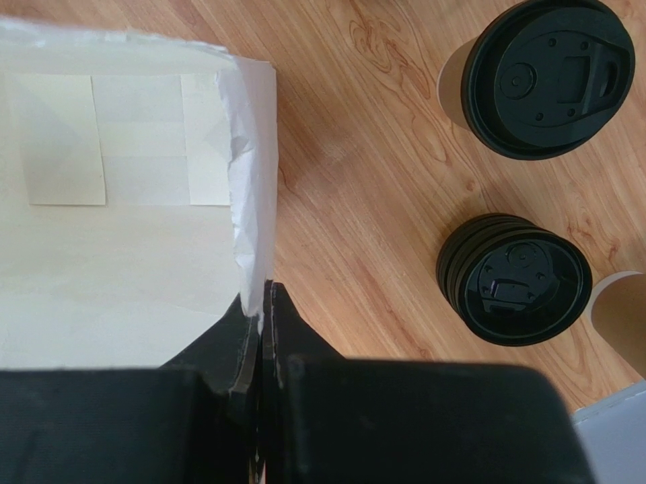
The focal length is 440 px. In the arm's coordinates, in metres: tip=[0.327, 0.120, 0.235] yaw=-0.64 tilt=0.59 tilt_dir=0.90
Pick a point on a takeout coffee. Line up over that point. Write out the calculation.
Takeout coffee: pixel (547, 76)
Spot straight below the gripper: (259, 184)
Gap right in the image: about 0.157 m
Gap up in the image: about 0.075 m
Image right, in the arm's axes = (cos(yaw), sin(yaw)) = (cos(-0.64), sin(-0.64)) = (0.802, -0.597)
Image up, in the arm's axes = (-sin(yaw), cos(yaw)) = (0.597, 0.802)
Move = gap right * image right + gap up * image up = 0.157 * (0.802, -0.597) + 0.075 * (0.597, 0.802) = (0.171, -0.034) m
New position = tip + move = (0.327, 0.120) + (0.171, -0.034) = (0.498, 0.086) m
Distance to move = sqrt(0.171^2 + (-0.034)^2) = 0.174 m
Lined up before moving (within 0.02 m)? 0.174 >= 0.02, so no
